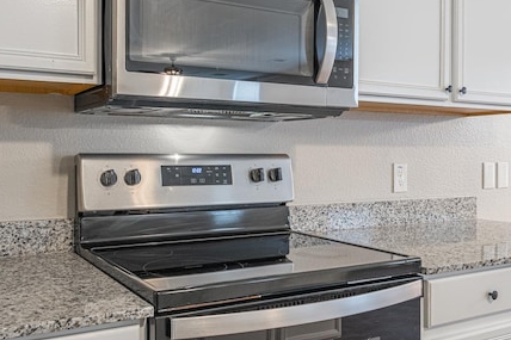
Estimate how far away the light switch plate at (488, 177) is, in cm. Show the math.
Opposite edges: (488, 161), (488, 189)
Actual size: about 12.7 cm
Apparent size = 189 - 161 = 28 px
Focal length: about 530 px
Depth = focal length * actual size / apparent size = 530 * 12.7 / 28 = 240.4 cm
